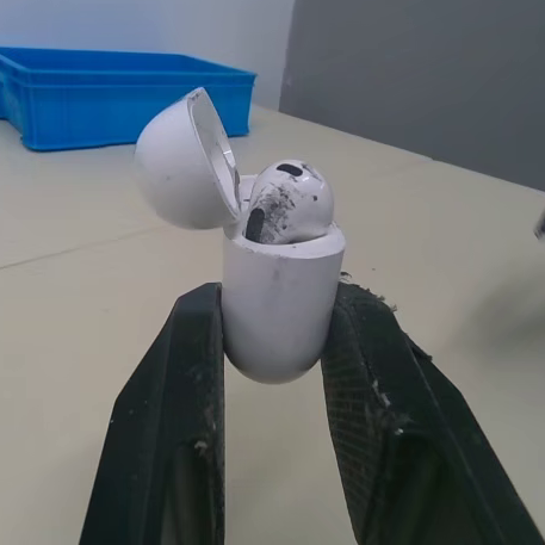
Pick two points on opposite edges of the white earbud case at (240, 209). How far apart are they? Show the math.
Actual size ≈ 4.9 cm
Edge pixels: (183, 99), (318, 359)
Size in the image = √((318 - 183)² + (359 - 99)²) = 293 px
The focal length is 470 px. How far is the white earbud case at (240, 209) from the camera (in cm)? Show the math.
Depth = focal length · actual size / size in the image = 470 · 4.9 / 293 = 7.9 cm
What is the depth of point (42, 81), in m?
0.446
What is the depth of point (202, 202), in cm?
7.2
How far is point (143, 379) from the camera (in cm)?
6.7
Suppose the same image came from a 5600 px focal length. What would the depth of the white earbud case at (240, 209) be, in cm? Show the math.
Depth = focal length · actual size / size in the image = 5600 · 4.9 / 293 = 93.7 cm
